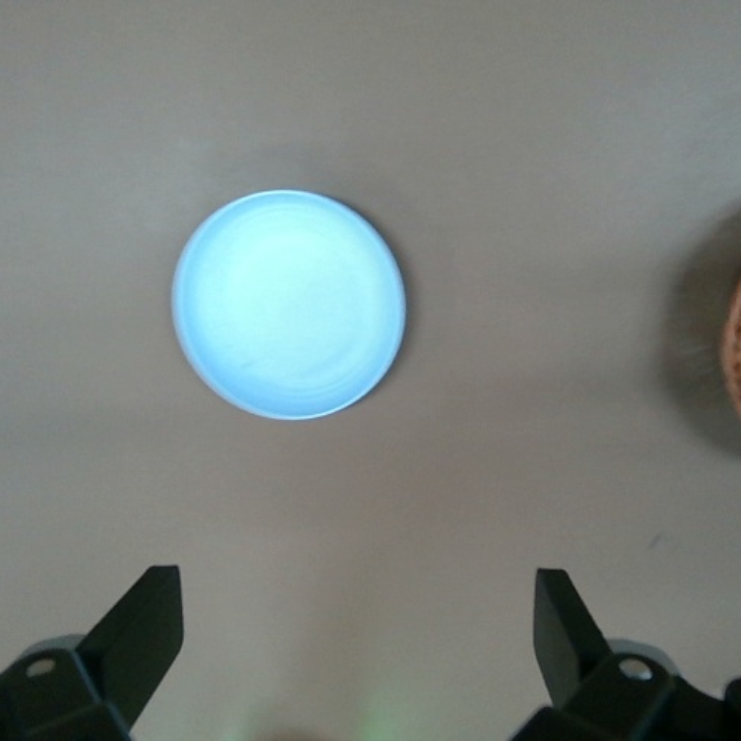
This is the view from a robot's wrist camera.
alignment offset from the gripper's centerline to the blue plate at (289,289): left by 84 millimeters, then up by 107 millimeters
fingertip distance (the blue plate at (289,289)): 402 millimeters
